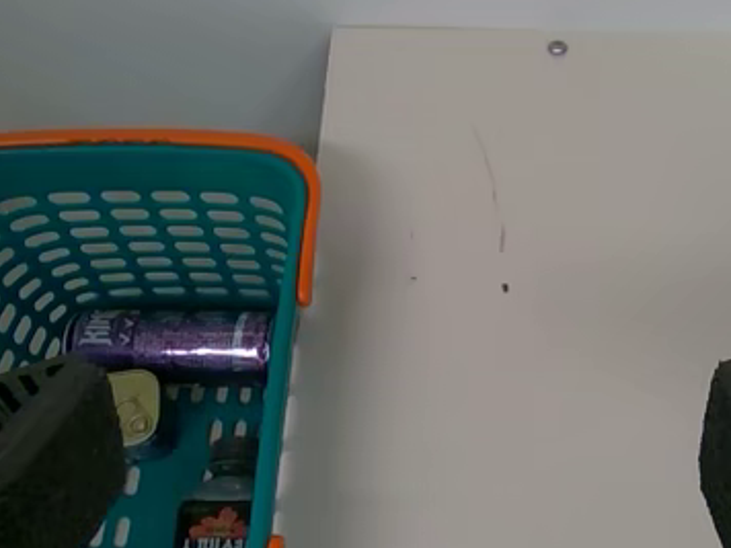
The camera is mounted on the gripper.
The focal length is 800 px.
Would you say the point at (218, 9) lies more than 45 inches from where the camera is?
No.
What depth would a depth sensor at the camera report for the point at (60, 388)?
4.1 inches.
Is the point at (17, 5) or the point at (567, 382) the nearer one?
The point at (567, 382).
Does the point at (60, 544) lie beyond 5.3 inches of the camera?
No.
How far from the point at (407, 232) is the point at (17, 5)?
13.9 inches.
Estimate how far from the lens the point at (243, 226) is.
22.8 inches.
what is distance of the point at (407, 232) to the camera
20.8 inches.
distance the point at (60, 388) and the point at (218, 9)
22.3 inches.
